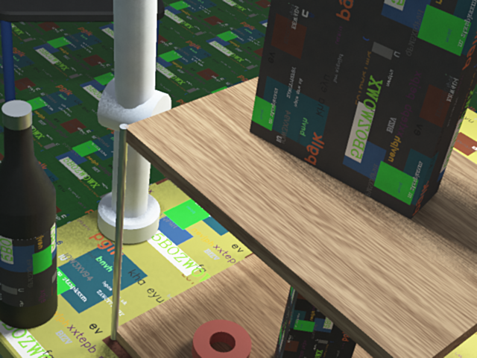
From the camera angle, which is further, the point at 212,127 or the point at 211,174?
the point at 212,127

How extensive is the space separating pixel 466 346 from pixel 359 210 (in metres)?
0.413

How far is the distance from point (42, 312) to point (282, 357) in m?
0.304

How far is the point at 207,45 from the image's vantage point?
2973 mm

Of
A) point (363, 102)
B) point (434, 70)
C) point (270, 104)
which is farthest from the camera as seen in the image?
point (270, 104)

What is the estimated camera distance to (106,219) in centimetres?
113.4

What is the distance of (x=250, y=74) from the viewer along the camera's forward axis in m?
2.858

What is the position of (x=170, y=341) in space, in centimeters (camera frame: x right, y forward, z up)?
(-8.3, 100.4, -19.7)

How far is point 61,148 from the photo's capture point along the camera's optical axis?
240.6 cm

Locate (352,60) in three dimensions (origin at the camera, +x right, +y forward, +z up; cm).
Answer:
(10.0, 72.3, 10.3)

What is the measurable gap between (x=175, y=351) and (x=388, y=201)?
1.190ft

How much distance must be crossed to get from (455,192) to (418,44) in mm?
189

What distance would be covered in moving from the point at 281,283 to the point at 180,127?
35.3 cm

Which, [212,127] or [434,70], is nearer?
[434,70]

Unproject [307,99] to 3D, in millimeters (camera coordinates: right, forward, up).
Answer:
(65, 773, 74)

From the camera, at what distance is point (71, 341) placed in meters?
1.006

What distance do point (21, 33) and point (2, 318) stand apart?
2.038m

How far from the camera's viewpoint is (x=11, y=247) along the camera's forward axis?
0.925 meters

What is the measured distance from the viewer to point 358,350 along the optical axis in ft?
3.377

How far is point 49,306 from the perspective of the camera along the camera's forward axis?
39.81 inches

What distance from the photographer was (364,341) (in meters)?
0.651

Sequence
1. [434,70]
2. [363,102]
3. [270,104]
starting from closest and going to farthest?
1. [434,70]
2. [363,102]
3. [270,104]

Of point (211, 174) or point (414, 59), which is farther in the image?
point (211, 174)
